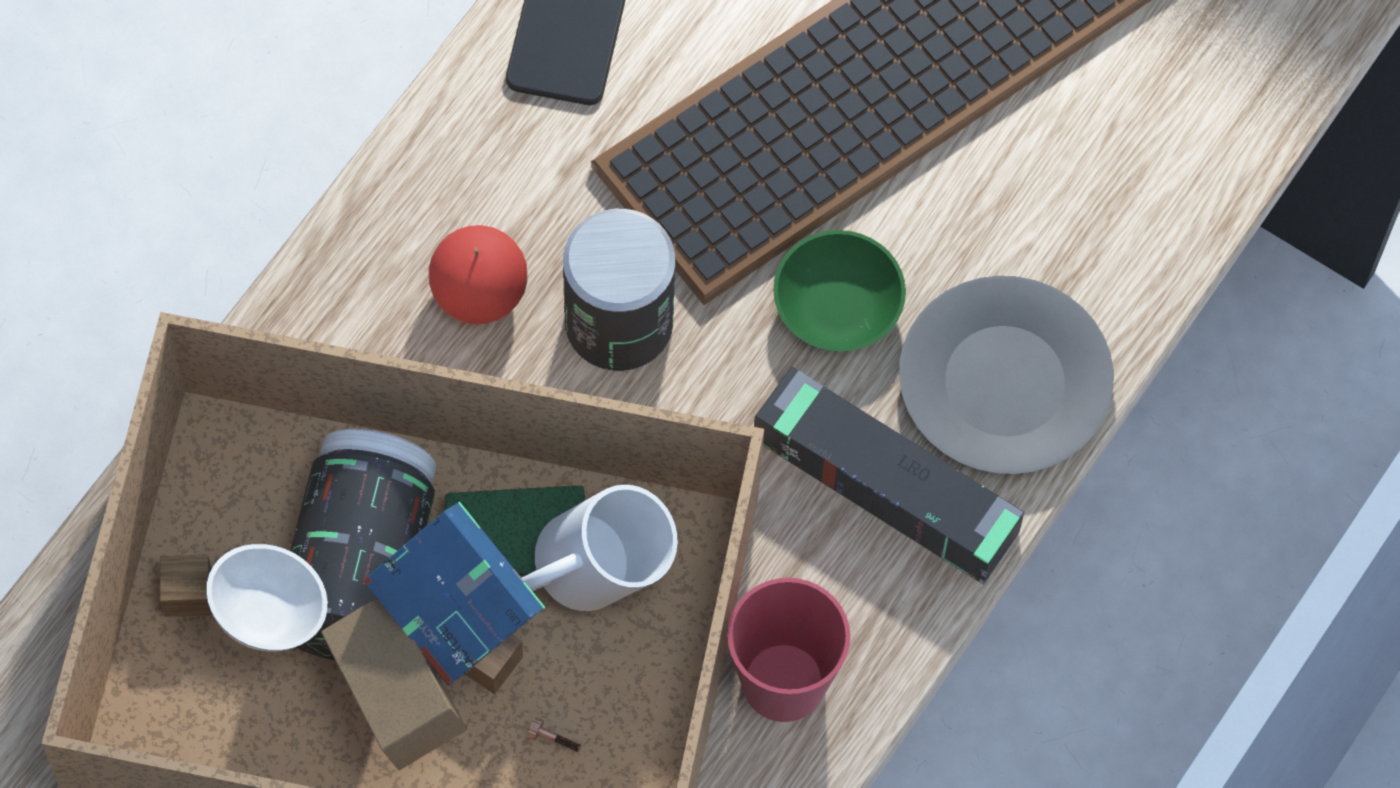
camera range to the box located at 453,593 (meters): 2.67
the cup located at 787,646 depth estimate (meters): 2.81
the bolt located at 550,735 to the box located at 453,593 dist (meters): 0.15
